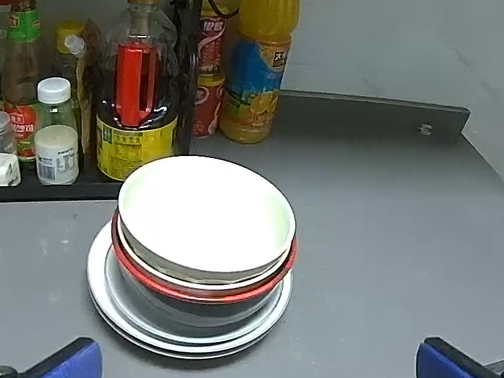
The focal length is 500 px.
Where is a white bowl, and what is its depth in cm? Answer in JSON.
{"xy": [205, 220], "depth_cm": 43.3}
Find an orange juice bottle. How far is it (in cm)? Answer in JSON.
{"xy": [267, 18], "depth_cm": 61.5}
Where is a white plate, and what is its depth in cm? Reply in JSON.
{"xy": [234, 346], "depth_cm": 42.8}
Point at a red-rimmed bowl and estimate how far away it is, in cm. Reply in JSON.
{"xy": [175, 292], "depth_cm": 37.8}
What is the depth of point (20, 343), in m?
0.421
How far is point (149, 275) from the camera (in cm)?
38.1
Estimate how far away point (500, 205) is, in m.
0.766
